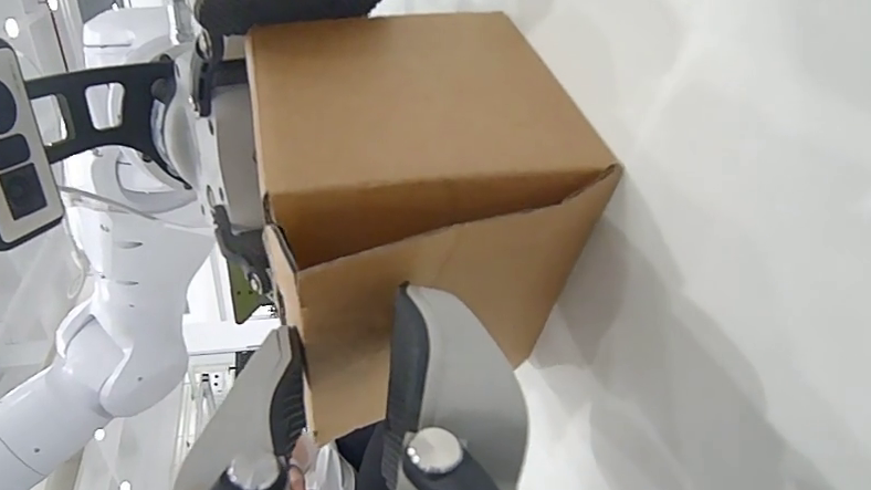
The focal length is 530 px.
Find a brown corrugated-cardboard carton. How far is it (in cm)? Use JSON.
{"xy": [417, 146], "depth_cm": 11.7}
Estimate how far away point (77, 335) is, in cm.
49.8
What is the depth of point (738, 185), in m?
0.083
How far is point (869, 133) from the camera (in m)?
0.061
